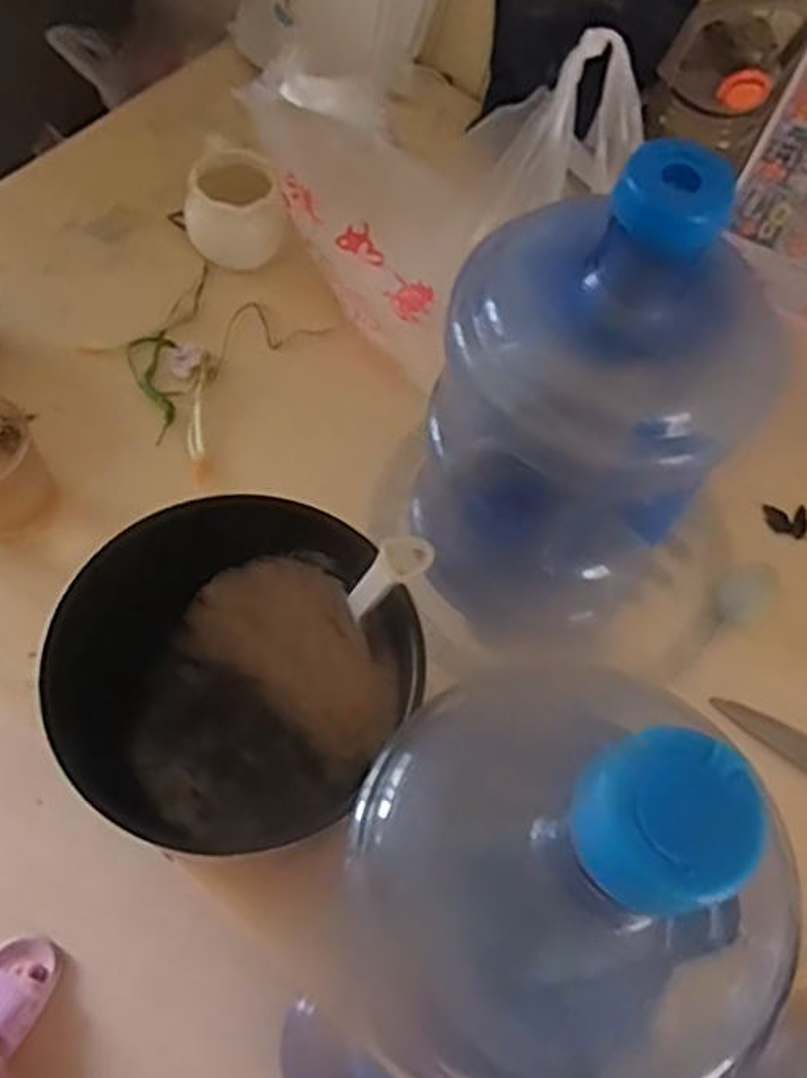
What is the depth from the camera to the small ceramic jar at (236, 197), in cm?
87.7
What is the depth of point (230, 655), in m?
0.570
